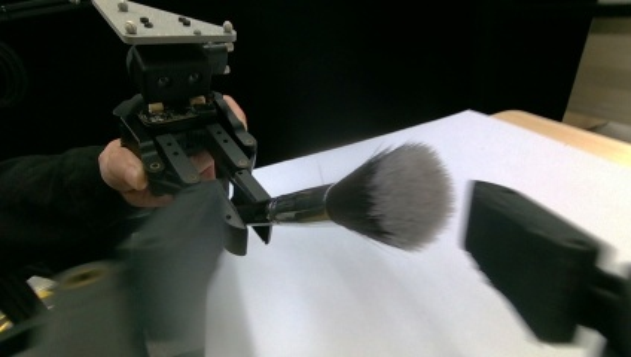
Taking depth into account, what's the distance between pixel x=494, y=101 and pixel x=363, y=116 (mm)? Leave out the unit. 513
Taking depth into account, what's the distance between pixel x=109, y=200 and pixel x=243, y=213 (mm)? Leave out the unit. 191
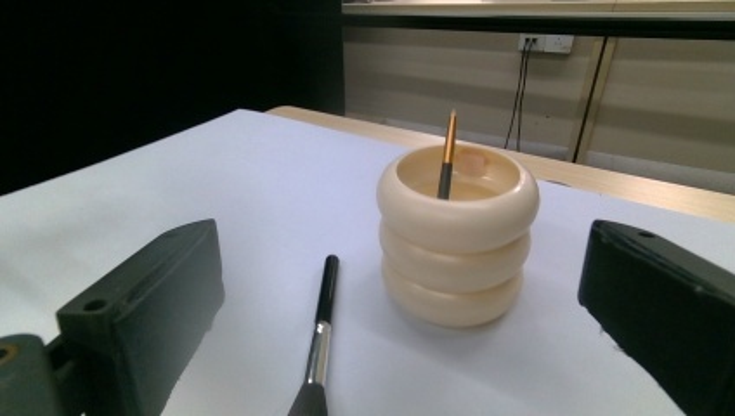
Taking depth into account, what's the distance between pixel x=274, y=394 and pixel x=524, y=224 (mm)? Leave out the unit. 179
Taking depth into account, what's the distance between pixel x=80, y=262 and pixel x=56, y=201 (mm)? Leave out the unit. 152
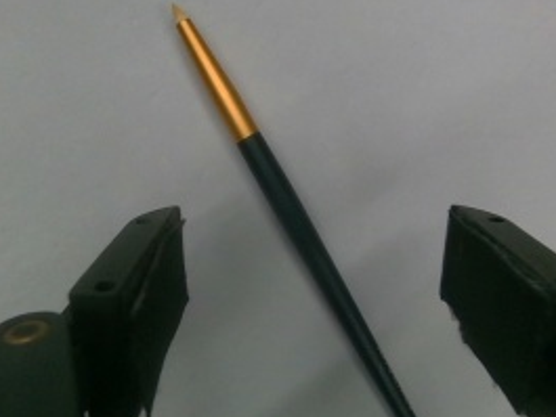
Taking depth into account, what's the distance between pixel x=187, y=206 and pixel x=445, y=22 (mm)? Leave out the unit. 96
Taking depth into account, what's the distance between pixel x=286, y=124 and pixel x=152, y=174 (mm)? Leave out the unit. 41
